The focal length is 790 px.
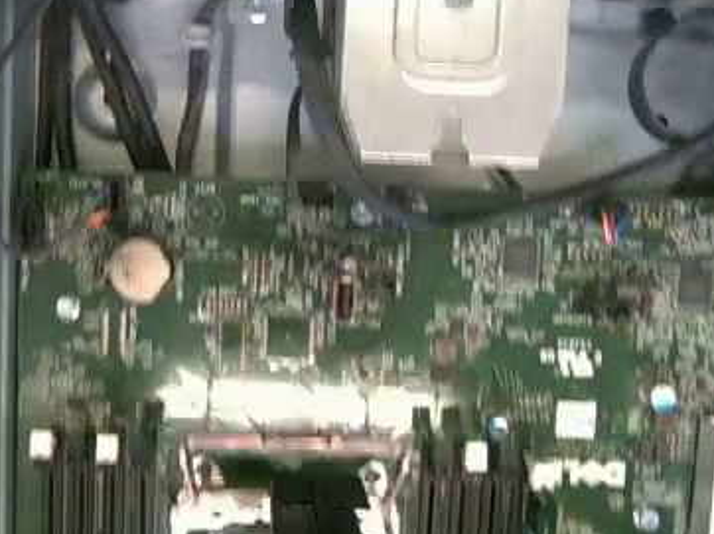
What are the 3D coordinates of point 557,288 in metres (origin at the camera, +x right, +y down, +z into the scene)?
(0.065, 0.007, 0.267)

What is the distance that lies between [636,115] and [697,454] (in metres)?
0.117

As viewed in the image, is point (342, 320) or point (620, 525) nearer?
point (342, 320)

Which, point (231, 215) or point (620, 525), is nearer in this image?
point (231, 215)

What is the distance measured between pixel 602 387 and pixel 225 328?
127 mm

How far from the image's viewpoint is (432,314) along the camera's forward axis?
26.4 centimetres

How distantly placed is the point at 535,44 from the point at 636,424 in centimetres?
15.6

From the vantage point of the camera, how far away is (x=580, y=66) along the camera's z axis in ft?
0.883

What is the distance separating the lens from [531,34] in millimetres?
170

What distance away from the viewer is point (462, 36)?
16.8cm

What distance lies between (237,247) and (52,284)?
62mm

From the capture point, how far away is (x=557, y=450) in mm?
276

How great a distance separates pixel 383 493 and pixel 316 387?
0.140ft

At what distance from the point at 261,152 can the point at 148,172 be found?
39mm

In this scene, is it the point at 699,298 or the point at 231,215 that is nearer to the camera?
the point at 231,215

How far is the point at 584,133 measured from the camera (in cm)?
27.2

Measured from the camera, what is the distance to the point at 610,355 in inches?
10.72

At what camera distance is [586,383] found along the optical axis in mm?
273

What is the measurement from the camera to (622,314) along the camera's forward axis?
269mm

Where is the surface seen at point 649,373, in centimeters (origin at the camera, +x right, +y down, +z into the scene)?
(9.6, 3.5, 27.4)

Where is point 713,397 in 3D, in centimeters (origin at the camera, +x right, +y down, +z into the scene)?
(11.8, 4.3, 27.8)
